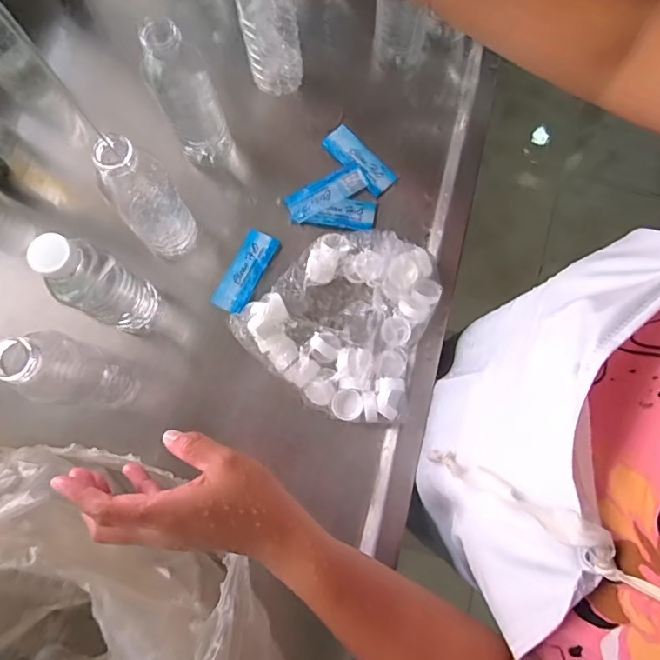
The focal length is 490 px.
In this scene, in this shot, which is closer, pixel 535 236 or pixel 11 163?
pixel 11 163

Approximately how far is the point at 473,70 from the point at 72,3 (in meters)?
0.502

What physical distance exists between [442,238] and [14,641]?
1.895 feet

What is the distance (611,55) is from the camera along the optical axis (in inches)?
13.95

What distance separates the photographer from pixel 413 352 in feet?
1.716

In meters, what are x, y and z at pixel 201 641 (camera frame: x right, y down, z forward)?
(-0.100, 0.245, 0.392)

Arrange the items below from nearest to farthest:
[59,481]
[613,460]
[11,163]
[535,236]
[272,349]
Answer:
1. [613,460]
2. [59,481]
3. [272,349]
4. [11,163]
5. [535,236]

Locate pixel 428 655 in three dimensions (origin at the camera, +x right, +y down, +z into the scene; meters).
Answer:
(0.068, 0.221, 0.334)

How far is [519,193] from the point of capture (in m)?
1.488

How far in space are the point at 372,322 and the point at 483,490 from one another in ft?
0.820

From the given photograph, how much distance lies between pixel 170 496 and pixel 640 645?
257mm

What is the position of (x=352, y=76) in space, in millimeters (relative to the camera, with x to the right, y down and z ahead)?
(30, -313, 604)

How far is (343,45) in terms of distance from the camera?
595 mm

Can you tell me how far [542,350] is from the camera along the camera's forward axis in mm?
286

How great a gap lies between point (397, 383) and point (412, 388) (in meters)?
0.025

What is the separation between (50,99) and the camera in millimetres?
641

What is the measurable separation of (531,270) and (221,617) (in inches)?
52.36

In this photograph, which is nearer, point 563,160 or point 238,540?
point 238,540

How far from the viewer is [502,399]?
0.315 meters

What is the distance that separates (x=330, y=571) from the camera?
1.091 feet

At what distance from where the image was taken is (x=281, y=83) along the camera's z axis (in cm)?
55.2

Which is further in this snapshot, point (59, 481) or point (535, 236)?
point (535, 236)

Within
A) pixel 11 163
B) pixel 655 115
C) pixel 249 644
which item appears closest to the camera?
pixel 655 115
